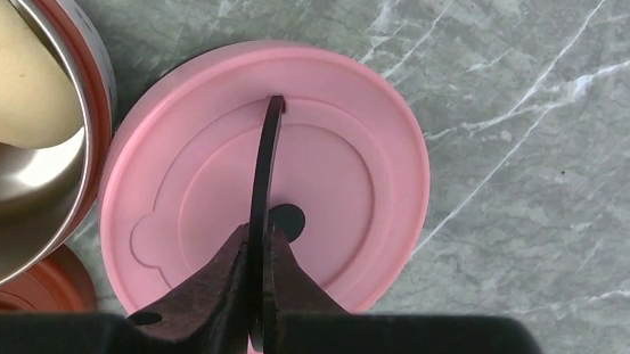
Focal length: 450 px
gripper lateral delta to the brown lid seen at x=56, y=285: Left by 9.8 centimeters.
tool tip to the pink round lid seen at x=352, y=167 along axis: 2.0 centimeters.
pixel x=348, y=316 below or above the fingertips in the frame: Below.
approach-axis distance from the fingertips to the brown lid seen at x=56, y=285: 1.4 centimeters.
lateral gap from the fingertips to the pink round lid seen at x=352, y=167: Right by 3.2 centimeters.
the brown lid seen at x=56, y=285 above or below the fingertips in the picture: Below.
